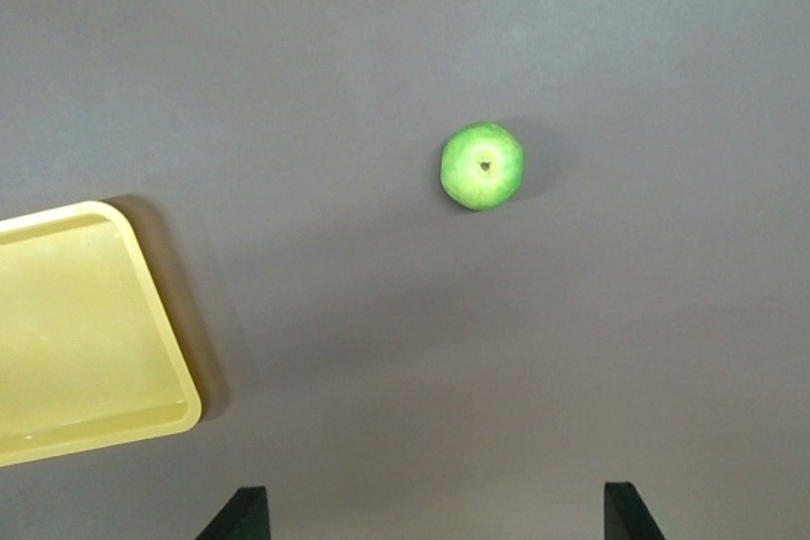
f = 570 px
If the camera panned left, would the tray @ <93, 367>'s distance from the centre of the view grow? no
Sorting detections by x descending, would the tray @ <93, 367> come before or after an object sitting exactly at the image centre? after
